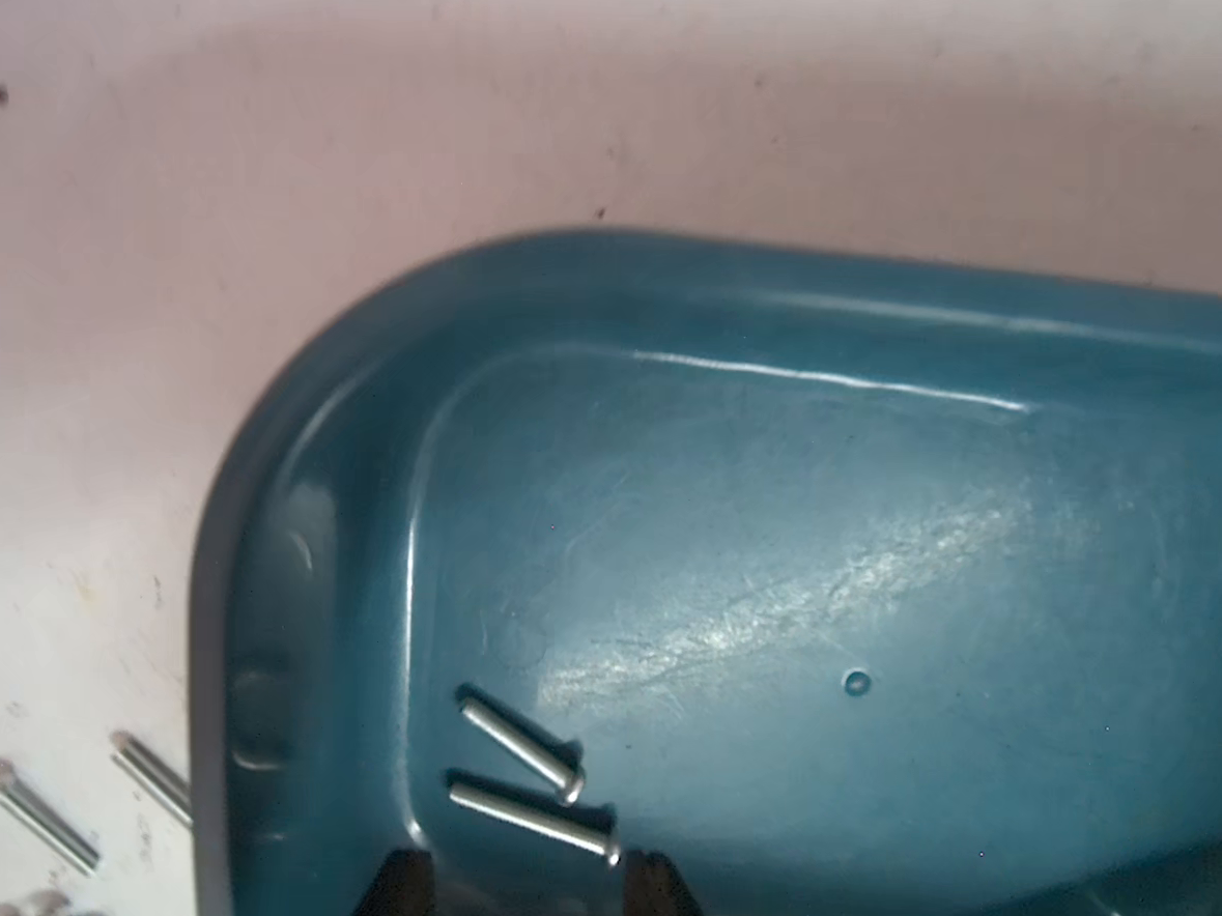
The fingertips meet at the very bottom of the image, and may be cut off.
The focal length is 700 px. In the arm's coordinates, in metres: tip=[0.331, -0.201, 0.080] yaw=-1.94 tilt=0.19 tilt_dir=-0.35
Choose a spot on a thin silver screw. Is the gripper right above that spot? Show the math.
Thin silver screw: at (6, 792)
Where the gripper would land: (524, 649)
Gap right in the image ≈ -0.130 m
Gap up in the image ≈ -0.039 m
Image right, in the arm's axes = (cos(yaw), sin(yaw)) = (cos(-1.94), sin(-1.94)) = (-0.361, -0.933)
Image up, in the arm's axes = (-sin(yaw), cos(yaw)) = (0.933, -0.361)
Move = gap right · image right + gap up · image up = -0.130 · (-0.361, -0.933) + (-0.039) · (0.933, -0.361) = (0.011, 0.135) m
Target = tip + move = (0.331, -0.201) + (0.011, 0.135) = (0.342, -0.066) m
Length of the move = √(0.011² + 0.135²) = 0.135 m
Lined up (within 0.02 m)? 0.135 ≥ 0.02, so no
